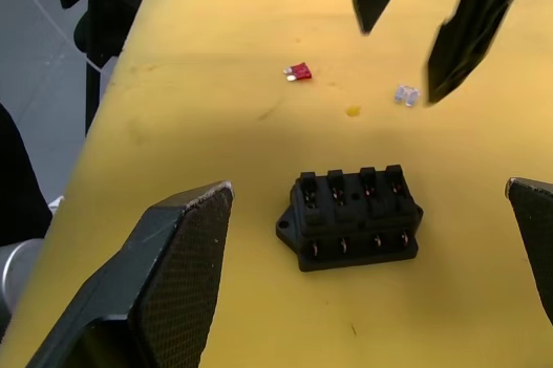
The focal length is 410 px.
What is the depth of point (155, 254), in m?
0.065
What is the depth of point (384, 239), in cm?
21.5
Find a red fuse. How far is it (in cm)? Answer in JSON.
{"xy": [298, 72], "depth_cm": 32.6}
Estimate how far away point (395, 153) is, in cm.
27.5
